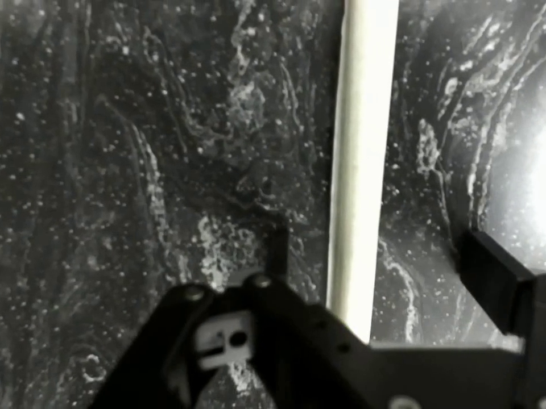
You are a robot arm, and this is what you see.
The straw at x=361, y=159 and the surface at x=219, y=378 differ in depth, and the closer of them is the straw at x=361, y=159.
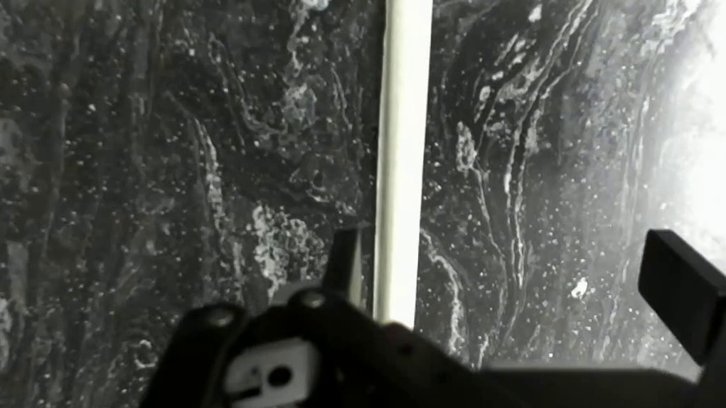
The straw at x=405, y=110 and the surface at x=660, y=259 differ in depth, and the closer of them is the surface at x=660, y=259.
